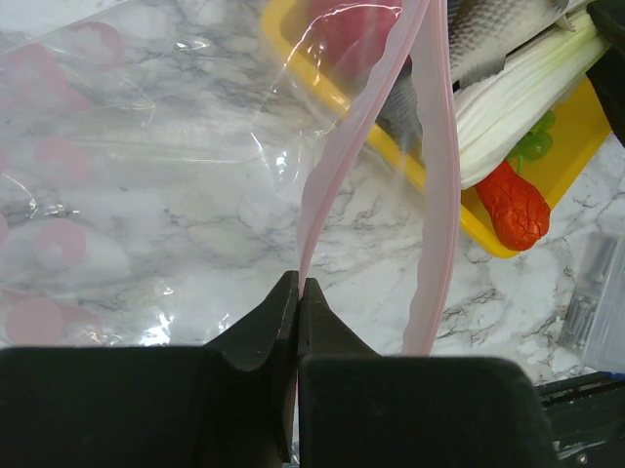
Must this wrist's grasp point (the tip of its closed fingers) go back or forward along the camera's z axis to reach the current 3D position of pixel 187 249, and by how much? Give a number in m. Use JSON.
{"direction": "forward", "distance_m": 0.143}

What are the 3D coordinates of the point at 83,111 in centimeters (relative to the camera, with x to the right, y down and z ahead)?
(-15.9, -8.7, 25.9)

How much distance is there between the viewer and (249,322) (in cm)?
9.6

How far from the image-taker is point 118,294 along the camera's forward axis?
28.6 centimetres

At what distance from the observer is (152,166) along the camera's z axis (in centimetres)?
27.6

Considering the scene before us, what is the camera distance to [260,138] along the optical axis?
0.290 m

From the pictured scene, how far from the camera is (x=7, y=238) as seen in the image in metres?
0.262

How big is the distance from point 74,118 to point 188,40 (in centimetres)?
9.5

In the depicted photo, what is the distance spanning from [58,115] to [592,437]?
0.613 meters

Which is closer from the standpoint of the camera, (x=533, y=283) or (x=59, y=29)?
(x=59, y=29)

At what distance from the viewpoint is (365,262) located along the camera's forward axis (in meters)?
0.330

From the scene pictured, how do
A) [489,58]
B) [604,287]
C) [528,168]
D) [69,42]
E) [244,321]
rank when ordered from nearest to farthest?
[244,321]
[489,58]
[69,42]
[528,168]
[604,287]

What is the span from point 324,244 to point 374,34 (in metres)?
0.160

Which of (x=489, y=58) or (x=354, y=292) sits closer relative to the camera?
(x=489, y=58)

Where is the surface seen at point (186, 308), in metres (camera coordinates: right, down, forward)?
(-0.102, 0.055, 0.300)

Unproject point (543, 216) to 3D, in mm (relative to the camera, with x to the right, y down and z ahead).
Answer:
(156, -15, 258)

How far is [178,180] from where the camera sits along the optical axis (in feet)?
0.925

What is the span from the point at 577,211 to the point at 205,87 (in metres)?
0.364

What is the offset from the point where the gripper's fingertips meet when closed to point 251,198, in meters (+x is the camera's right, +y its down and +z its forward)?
(-0.043, -0.050, 0.148)

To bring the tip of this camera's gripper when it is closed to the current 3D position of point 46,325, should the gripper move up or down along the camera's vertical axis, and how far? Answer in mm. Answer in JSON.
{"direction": "down", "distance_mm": 45}

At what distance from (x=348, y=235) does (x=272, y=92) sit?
128mm

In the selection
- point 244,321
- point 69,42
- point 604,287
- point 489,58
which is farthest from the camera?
point 604,287

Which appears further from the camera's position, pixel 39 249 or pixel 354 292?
pixel 354 292

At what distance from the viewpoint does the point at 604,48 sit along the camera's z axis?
243 millimetres

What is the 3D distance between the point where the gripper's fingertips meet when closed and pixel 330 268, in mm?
175

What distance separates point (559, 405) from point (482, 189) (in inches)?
11.84

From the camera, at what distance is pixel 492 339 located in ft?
1.243
